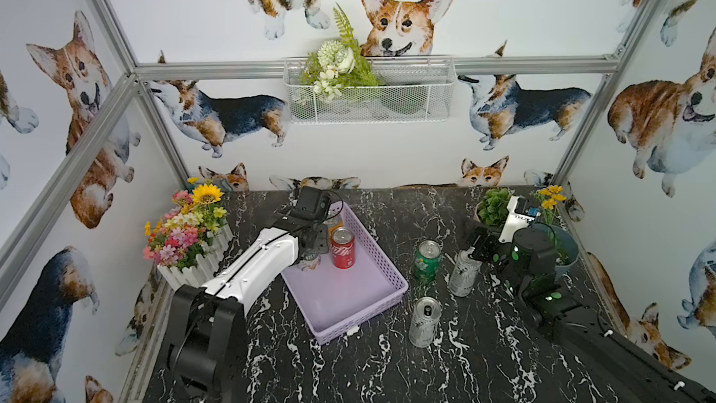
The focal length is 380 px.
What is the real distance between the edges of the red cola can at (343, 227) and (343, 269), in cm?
12.4
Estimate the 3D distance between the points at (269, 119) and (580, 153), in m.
0.917
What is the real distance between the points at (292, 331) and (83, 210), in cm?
51.4
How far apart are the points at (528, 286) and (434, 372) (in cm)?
36.1
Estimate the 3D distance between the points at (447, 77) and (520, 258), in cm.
52.4
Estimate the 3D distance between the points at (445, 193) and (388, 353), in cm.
56.8
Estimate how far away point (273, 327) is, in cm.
94.5
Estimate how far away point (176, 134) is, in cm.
110.0
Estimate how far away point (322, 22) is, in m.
0.884
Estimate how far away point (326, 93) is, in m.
0.832
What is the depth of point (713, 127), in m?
0.731
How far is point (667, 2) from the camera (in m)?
0.825
